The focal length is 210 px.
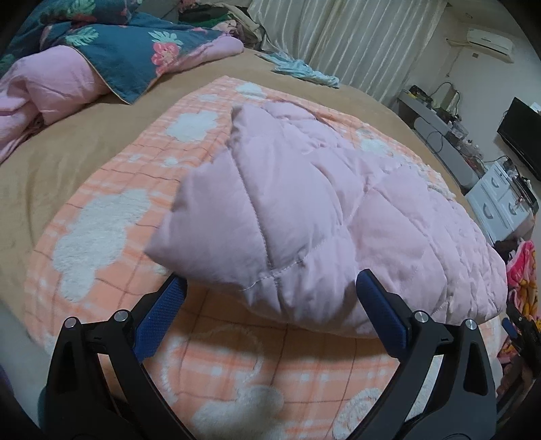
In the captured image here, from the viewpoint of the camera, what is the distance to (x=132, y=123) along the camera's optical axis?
32.1 cm

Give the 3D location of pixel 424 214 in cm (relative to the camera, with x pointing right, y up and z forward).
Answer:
(16.1, 0.1, 17.4)

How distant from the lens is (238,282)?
0.102 meters

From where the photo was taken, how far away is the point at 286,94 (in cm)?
63.8

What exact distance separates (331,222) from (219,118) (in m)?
0.371

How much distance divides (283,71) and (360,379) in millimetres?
1172

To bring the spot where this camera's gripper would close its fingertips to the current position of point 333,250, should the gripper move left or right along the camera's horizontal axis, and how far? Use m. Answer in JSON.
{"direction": "right", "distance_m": 0.040}

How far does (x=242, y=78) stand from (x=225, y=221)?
77.1 centimetres

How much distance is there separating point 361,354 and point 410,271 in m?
0.112

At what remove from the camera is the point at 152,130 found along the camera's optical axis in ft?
1.049

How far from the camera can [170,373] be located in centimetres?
12.0

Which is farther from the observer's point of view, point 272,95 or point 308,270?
point 272,95

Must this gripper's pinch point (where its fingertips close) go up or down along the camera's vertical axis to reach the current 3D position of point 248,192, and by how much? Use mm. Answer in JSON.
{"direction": "up", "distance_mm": 47}

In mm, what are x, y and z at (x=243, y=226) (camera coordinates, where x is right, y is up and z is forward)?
(-13, -6, 101)

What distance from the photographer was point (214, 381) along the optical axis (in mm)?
129

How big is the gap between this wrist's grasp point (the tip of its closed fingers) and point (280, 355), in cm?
9.5

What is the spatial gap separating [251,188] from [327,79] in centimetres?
122.0

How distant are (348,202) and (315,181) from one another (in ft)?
0.143

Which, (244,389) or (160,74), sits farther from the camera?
(160,74)

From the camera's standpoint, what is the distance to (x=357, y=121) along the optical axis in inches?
25.13

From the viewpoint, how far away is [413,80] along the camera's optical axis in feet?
6.474

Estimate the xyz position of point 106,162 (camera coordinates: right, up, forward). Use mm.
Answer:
(-250, 80, 237)

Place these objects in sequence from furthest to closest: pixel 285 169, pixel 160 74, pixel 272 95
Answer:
pixel 272 95 → pixel 160 74 → pixel 285 169

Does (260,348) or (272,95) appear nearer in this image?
(260,348)

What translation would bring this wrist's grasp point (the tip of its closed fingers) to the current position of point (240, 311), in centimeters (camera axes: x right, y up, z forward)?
(-2.7, -5.1, 4.1)

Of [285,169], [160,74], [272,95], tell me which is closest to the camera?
[285,169]

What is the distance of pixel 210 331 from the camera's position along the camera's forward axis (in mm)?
154
